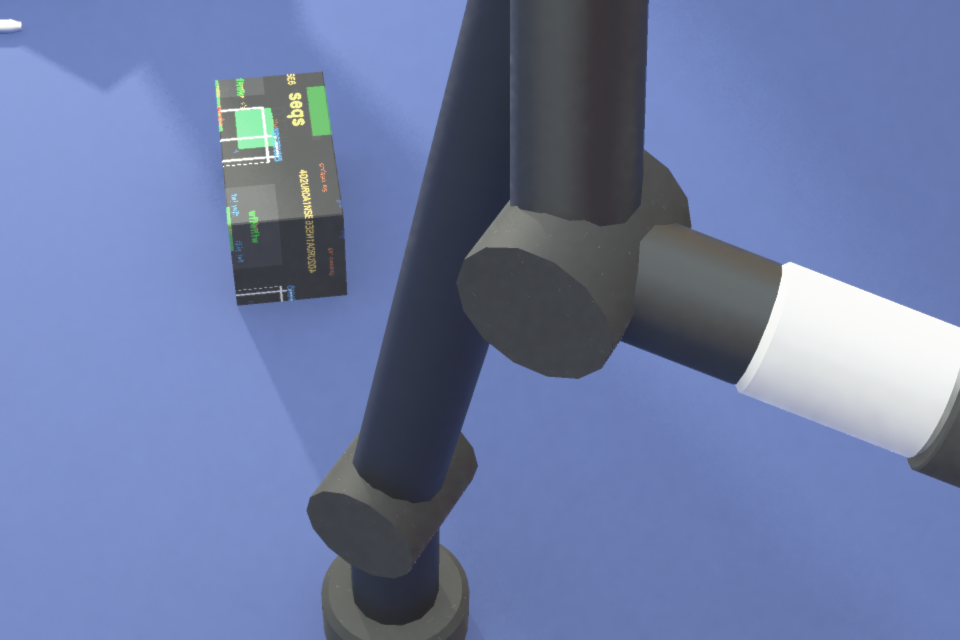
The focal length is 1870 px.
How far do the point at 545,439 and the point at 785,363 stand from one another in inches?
18.99

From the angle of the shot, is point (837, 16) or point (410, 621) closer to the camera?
point (410, 621)

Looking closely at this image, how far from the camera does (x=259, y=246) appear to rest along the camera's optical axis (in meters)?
1.15

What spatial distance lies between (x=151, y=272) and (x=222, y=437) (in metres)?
0.14

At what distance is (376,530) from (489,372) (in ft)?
0.86

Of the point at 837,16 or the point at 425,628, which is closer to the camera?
the point at 425,628

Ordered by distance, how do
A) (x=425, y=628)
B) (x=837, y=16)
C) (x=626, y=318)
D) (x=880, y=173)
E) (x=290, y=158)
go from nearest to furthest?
(x=626, y=318), (x=425, y=628), (x=290, y=158), (x=880, y=173), (x=837, y=16)

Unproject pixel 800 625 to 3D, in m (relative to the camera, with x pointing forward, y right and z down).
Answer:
(1.043, 0.179, 0.170)

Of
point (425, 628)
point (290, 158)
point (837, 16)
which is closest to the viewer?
point (425, 628)

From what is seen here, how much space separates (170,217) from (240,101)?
9.5cm

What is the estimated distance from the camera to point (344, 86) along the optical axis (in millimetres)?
1330

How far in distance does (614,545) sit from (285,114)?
1.159 ft

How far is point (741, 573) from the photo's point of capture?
1.06m

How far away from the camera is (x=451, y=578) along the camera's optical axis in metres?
1.02

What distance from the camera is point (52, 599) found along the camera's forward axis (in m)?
1.04

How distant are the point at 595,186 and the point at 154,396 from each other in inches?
22.20

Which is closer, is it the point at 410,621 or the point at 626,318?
the point at 626,318

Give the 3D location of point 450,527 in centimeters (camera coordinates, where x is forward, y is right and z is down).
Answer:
(108.2, -1.7, 12.0)

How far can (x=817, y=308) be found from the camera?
652 millimetres

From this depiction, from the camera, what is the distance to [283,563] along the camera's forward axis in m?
1.06

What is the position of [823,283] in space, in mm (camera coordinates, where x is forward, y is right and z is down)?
(661, 121, -13)

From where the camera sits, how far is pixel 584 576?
1.06 m

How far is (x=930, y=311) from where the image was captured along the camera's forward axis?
1201 mm
